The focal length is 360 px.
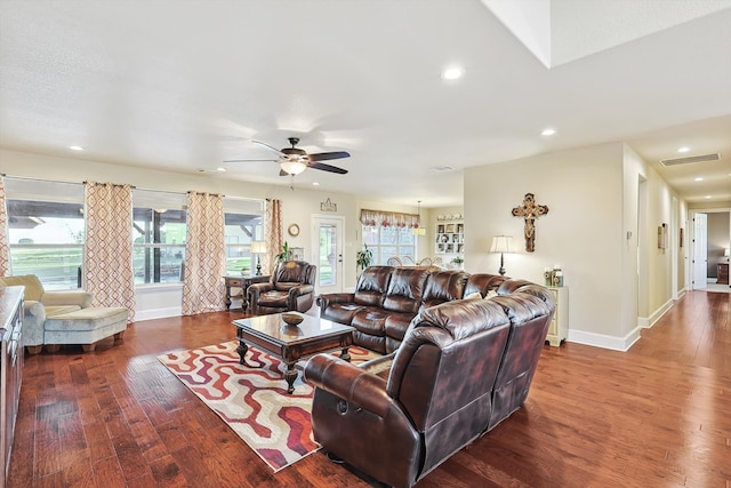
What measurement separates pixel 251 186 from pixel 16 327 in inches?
206

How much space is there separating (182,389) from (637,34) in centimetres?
419

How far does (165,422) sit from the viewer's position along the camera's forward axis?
8.39 feet

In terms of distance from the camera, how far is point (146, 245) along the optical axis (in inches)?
239

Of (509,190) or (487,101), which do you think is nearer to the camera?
(487,101)

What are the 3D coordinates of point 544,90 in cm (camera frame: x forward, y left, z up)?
(284, -141, 121)

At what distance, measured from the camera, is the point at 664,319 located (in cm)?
600

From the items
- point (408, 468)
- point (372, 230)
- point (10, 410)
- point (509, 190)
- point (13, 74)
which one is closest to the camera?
point (408, 468)

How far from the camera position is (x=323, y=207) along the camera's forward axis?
8570 millimetres

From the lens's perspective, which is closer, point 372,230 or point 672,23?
point 672,23

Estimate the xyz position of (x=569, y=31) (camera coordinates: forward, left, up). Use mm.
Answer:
(2387, -1353, 1410)

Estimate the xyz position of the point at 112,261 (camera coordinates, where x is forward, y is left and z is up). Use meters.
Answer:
(5.50, 3.87, -0.26)

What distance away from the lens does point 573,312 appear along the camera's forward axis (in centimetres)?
465

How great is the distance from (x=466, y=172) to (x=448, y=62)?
11.8 ft

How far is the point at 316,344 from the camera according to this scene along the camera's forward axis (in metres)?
3.22

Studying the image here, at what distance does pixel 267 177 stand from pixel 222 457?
5272 mm

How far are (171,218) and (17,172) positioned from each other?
80.2 inches

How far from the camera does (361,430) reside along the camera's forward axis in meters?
1.88

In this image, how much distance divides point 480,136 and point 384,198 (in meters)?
5.65

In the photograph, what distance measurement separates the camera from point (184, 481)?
1.93 meters

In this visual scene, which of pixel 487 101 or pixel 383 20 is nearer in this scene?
pixel 383 20

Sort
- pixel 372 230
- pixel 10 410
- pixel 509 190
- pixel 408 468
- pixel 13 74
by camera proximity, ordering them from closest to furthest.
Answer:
pixel 408 468 < pixel 10 410 < pixel 13 74 < pixel 509 190 < pixel 372 230

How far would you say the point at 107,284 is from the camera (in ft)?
17.9
